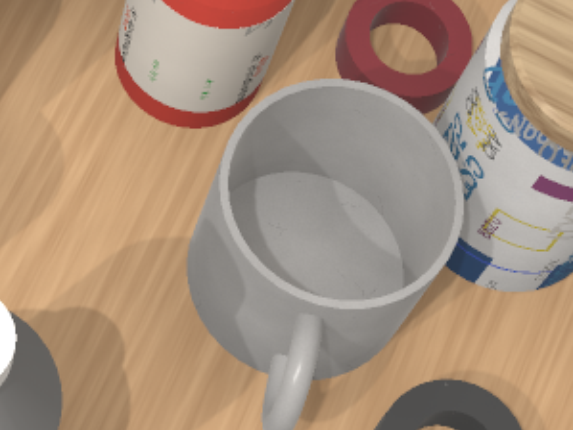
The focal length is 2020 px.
- distance camera the mug near (322, 227)
A) 165 cm B) 78 cm
- B
- Is point (432, 263) more than 170 cm from where the picture was taken?
A) Yes B) No
- B
- Looking at this photo, what's the depth of point (320, 338)?
A) 102 cm B) 69 cm
- B
- Calculate the distance from the mug near (322, 227) to point (472, 181).
A) 8 cm B) 15 cm C) 28 cm
- A
- What is the depth value of point (464, 200)?
A) 160 cm B) 73 cm
- B
- What's the depth to point (278, 146)?
A) 302 cm B) 76 cm C) 151 cm
- B
- Point (422, 77) is how far from the camera?
A) 79 cm B) 141 cm
- A
